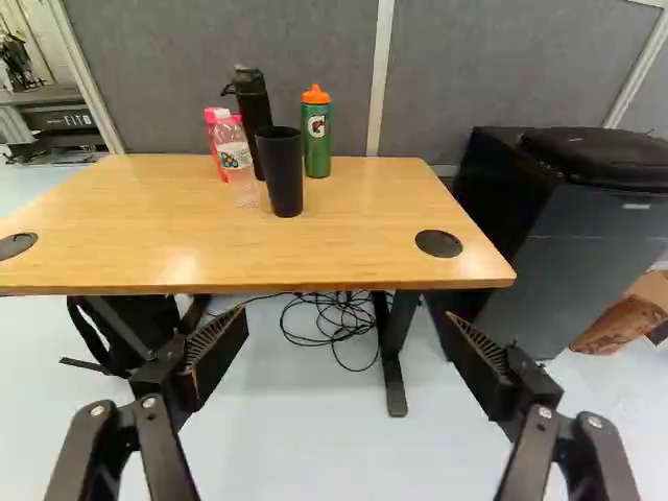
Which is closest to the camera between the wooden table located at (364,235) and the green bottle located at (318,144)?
the wooden table
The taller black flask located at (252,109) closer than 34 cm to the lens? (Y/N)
N
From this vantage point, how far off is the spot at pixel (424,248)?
approximately 48.7 cm
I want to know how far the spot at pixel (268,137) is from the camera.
approximately 50.1 cm
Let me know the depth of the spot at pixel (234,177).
approximately 53.2 cm
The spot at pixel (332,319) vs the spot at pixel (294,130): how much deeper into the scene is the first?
approximately 65.3 cm
